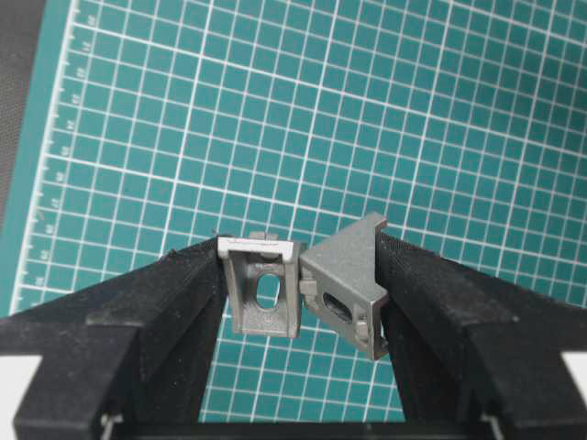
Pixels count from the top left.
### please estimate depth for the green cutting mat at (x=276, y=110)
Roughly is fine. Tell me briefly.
The camera is 24 cm from the green cutting mat at (x=276, y=110).

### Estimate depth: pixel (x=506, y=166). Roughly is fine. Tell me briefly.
27 cm or so.

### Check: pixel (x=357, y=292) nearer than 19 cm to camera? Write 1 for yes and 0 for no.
1

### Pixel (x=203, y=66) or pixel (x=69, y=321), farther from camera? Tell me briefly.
Probably pixel (x=203, y=66).

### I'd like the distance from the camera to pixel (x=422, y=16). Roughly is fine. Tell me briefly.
25 cm from the camera.

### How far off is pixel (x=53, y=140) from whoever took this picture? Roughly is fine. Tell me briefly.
It's about 22 cm away.

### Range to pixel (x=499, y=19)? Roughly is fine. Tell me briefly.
Maybe 26 cm.

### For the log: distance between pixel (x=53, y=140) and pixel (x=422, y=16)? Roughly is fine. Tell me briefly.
approx 16 cm

